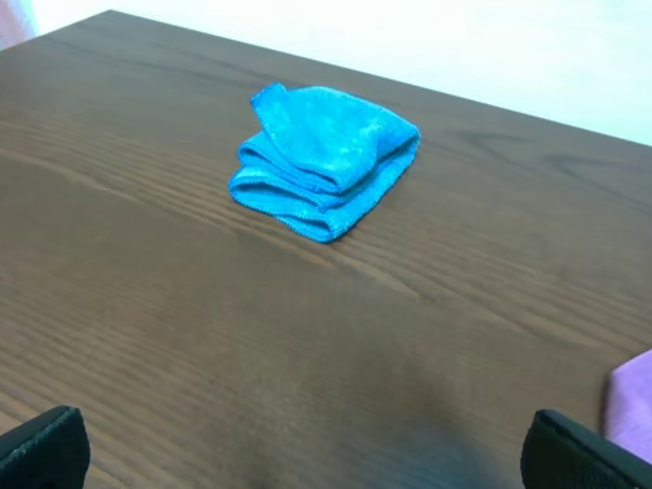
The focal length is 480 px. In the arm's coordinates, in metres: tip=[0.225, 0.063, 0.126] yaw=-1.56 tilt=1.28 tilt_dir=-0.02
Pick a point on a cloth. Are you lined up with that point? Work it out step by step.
Cloth: pixel (329, 154)
Spot straight below the gripper: below the image
Error right in the image ≈ 0.033 m
Error up in the image ≈ 0.284 m
Image right, in the arm's axes = (cos(yaw), sin(yaw)) = (cos(-1.56), sin(-1.56)) = (0.011, -1.000)
Image up, in the arm's axes = (-sin(yaw), cos(yaw)) = (1.000, 0.011)
Move = error right * image right + error up * image up = 0.033 * (0.011, -1.000) + 0.284 * (1.000, 0.011) = (0.284, -0.030) m
New position = tip + move = (0.225, 0.063) + (0.284, -0.030) = (0.509, 0.033) m
Length of the move = sqrt(0.284^2 + (-0.030)^2) = 0.286 m
Lined up (within 0.02 m)? 0.286 >= 0.02, so no
